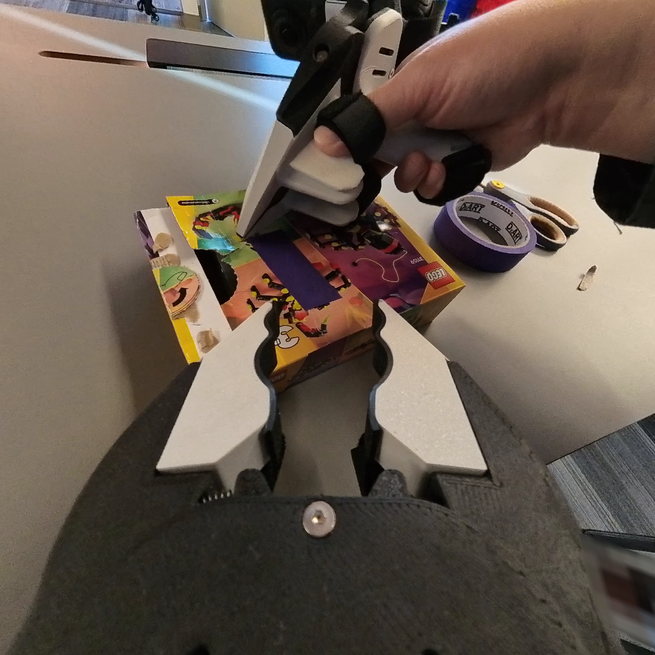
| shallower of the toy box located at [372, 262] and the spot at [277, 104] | the toy box located at [372, 262] |
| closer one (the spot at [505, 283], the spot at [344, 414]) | the spot at [344, 414] |
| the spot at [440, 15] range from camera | 170 mm |
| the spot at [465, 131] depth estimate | 158 mm |
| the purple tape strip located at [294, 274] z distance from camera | 168 mm |
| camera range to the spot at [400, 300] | 171 mm |
